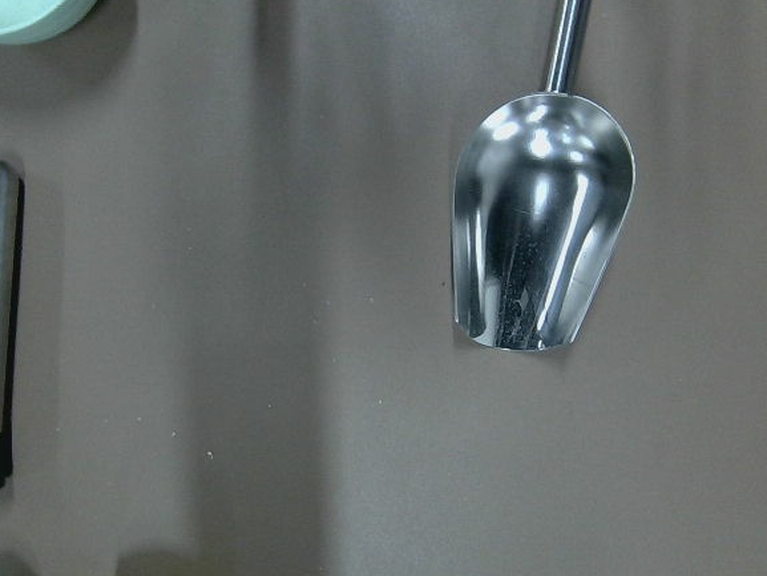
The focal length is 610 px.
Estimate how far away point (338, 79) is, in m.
0.384
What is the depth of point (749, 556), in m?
0.363
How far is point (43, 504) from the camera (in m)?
0.398
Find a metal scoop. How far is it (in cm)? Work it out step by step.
Position in the image: (545, 170)
Edge pixels: (471, 140), (631, 195)
Apparent span = √((631 - 471)² + (195 - 140)²) = 169 px
Actual span ≈ 9.1 cm
Distance = focal length × actual span / apparent span = 610 × 9.1 / 169 = 32.8 cm
